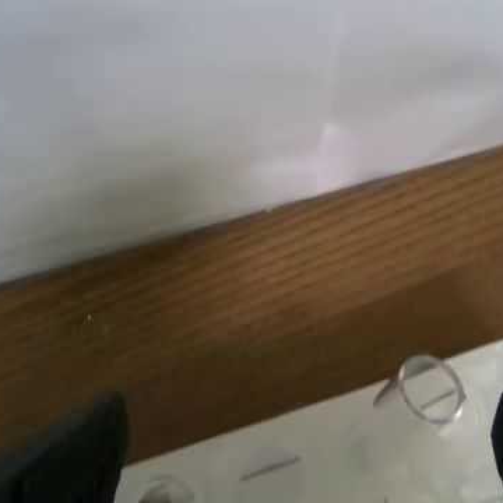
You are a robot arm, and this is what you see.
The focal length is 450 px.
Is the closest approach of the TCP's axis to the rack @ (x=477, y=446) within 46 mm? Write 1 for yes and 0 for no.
0
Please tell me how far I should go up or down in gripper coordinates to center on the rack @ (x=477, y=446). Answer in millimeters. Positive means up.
-45
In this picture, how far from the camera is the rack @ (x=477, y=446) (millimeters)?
144
